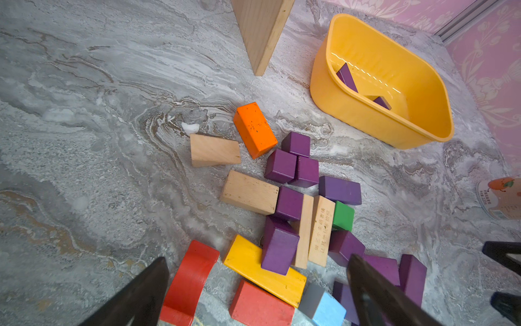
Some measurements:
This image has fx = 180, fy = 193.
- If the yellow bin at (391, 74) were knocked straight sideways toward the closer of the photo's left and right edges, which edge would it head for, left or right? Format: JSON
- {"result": "right"}
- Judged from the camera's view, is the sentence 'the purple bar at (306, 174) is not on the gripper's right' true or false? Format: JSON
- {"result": "false"}
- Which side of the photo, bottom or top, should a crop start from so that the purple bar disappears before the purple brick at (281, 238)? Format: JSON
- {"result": "top"}
